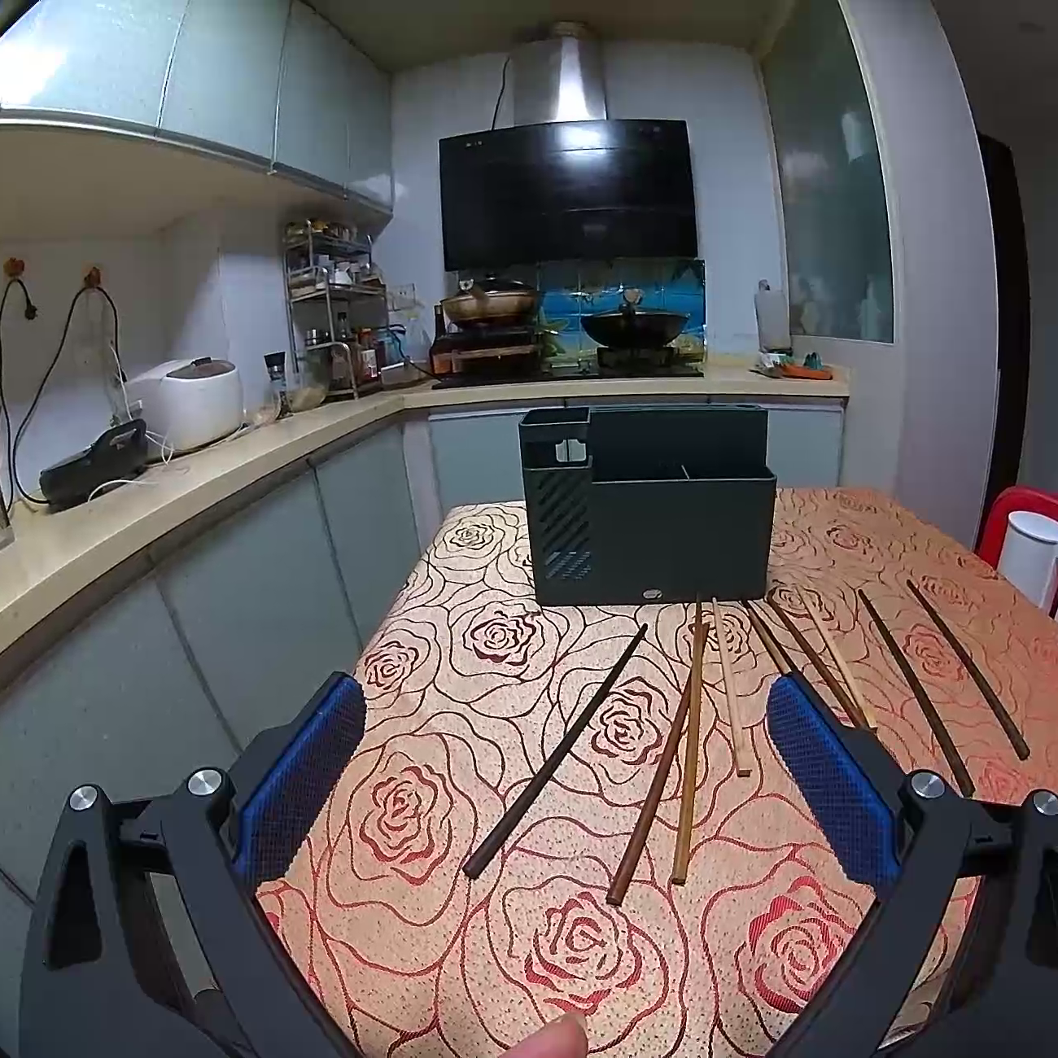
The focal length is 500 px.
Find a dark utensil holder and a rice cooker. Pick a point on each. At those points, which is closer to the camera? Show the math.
Dark utensil holder: pixel (646, 504), depth ≈ 40.0 cm
Rice cooker: pixel (190, 398), depth ≈ 82.2 cm
Comparison: 40.0 < 82.2
Closer to the camera: dark utensil holder
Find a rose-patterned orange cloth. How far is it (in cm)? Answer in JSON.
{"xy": [425, 960], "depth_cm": 15.8}
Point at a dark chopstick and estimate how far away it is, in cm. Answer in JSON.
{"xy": [483, 854], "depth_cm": 21.3}
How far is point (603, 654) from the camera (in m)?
0.376
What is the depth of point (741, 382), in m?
1.166
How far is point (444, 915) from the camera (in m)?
0.182
